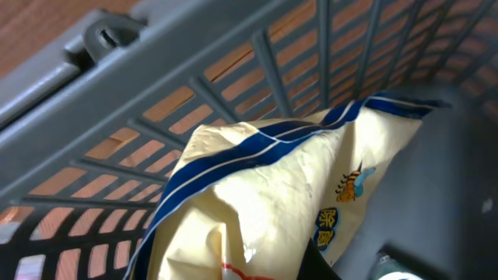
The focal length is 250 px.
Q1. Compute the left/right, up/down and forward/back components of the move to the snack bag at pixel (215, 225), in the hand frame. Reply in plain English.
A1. Roughly 0.009 metres to the left, 0.023 metres up and 0.021 metres back.

